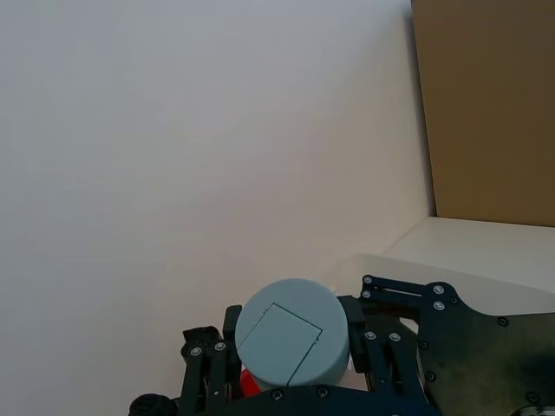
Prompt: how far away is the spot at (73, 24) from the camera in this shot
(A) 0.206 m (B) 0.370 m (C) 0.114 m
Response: B

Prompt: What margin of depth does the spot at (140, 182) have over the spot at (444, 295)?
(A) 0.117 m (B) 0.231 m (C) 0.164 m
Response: B

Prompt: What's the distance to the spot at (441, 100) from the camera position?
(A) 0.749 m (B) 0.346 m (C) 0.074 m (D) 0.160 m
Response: A

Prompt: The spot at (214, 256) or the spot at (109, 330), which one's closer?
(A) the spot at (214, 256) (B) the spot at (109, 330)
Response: B

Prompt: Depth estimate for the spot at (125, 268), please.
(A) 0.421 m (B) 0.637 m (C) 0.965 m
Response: A

